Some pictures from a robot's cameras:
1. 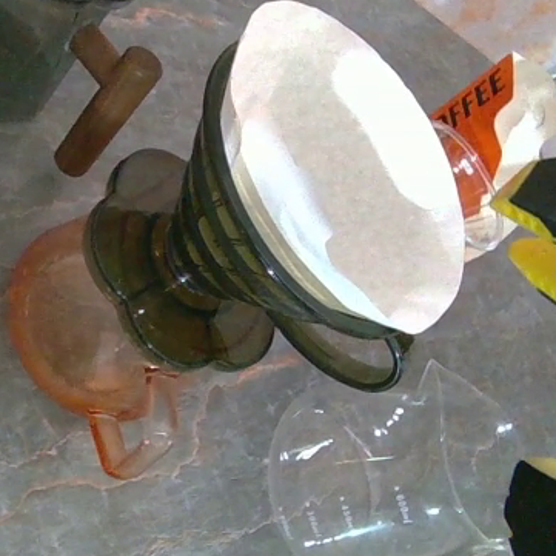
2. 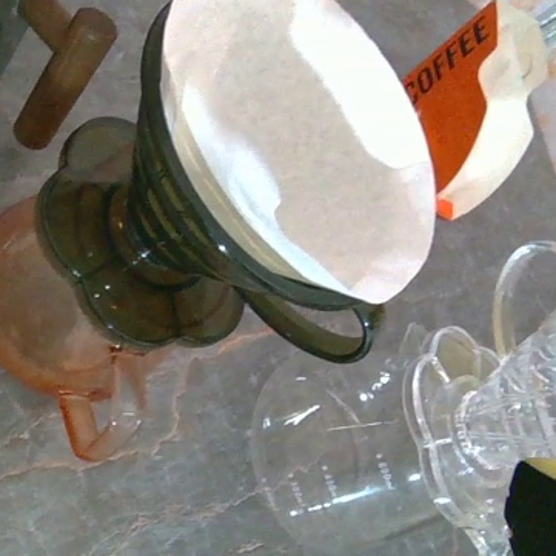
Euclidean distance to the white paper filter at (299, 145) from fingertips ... 106 millimetres
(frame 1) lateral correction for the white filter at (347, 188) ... right
